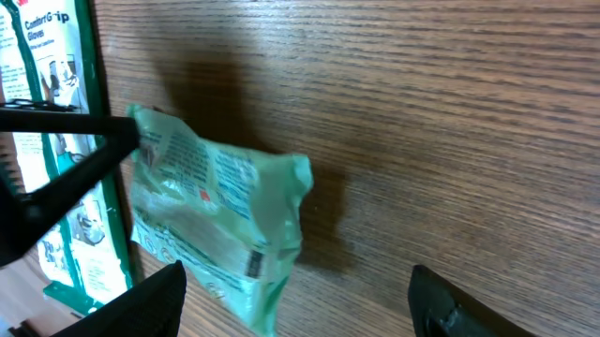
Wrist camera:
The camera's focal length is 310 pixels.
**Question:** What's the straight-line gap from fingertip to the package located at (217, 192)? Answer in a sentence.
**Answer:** Measured from the fingertips, the package located at (217, 192) is 5.3 centimeters away.

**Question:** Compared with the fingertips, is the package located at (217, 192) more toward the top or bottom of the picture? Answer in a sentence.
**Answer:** The package located at (217, 192) is closer to the top edge than the fingertips.

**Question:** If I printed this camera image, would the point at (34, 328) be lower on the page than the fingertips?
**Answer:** Yes.

